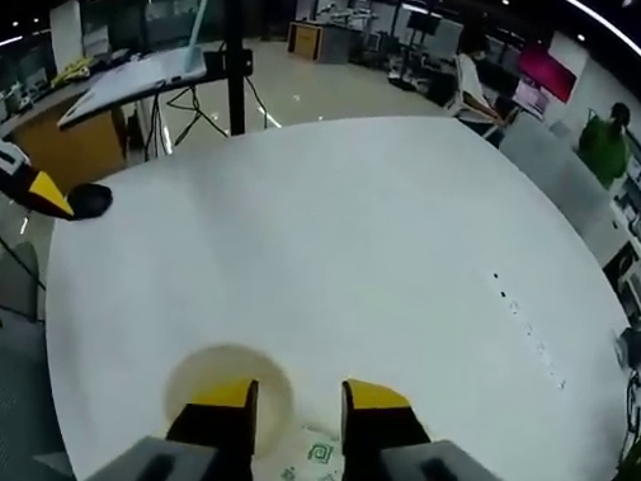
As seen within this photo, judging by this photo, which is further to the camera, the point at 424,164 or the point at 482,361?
the point at 424,164

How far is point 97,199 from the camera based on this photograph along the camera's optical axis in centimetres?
30.3

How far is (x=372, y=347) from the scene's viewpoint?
258 millimetres

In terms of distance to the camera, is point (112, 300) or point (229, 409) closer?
point (229, 409)

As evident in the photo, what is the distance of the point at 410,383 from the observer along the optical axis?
237 mm

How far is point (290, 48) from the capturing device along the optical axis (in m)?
3.892

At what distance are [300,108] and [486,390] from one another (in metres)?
2.489

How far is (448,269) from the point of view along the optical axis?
0.347 metres

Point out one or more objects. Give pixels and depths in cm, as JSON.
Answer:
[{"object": "tripod stand", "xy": [230, 53], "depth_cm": 42.1}]

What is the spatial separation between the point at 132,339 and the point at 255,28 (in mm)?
6289

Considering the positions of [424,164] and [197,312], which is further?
[424,164]

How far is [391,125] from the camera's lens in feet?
2.107

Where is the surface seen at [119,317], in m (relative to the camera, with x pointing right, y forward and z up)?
(-0.219, 0.222, -0.084)

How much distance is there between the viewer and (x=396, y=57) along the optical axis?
12.551 feet

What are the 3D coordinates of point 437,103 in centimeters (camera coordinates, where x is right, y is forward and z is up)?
(173.1, 324.7, 199.4)

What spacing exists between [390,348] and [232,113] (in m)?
0.553

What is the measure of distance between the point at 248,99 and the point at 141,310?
2570 millimetres

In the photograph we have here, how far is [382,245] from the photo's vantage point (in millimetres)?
354
